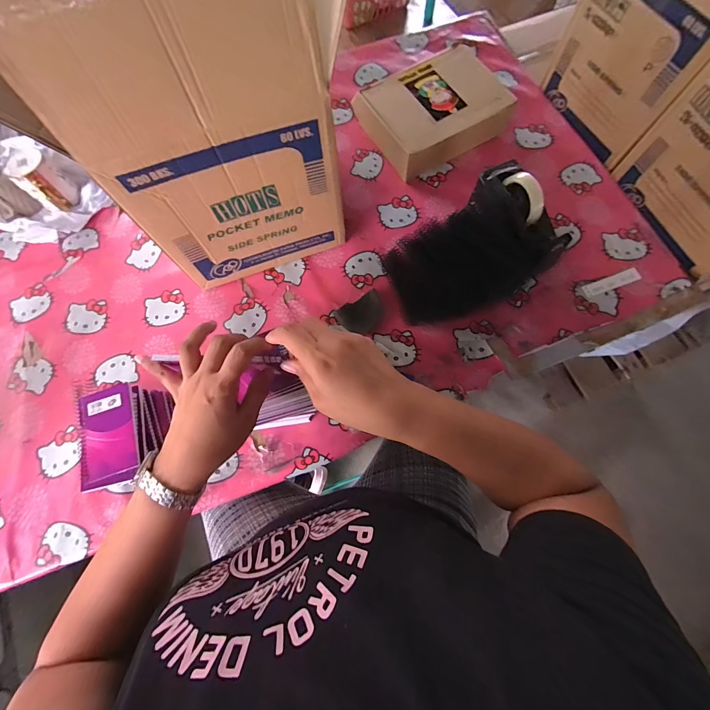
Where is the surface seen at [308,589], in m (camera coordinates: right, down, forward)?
(-0.037, 0.187, 0.260)

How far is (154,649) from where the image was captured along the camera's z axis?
24.6 centimetres

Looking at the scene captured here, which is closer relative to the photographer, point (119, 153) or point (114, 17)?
point (114, 17)

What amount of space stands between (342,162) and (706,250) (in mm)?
713

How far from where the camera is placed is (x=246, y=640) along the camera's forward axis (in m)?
0.237

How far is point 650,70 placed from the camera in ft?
1.861

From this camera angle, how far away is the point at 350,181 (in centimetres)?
70.8

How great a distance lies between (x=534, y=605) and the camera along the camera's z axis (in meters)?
0.195

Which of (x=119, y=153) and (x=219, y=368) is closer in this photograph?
(x=219, y=368)

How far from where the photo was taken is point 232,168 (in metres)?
0.444

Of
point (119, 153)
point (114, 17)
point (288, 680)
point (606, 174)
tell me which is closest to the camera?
point (288, 680)

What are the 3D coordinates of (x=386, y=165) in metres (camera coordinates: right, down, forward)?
(0.070, -0.420, 0.721)

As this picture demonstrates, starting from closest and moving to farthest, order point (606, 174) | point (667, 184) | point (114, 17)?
point (114, 17) < point (667, 184) < point (606, 174)

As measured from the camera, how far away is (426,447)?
28.0 centimetres

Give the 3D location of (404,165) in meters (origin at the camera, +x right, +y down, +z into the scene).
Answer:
(0.102, -0.392, 0.674)

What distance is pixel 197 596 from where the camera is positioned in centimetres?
27.9

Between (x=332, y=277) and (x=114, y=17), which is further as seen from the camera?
(x=332, y=277)

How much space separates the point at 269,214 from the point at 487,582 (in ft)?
1.814

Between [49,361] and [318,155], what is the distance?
0.625m

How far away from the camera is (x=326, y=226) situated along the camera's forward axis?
61.2 centimetres

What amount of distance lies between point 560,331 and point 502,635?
0.548 meters

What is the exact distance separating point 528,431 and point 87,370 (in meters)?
0.733

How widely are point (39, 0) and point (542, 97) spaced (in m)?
0.904
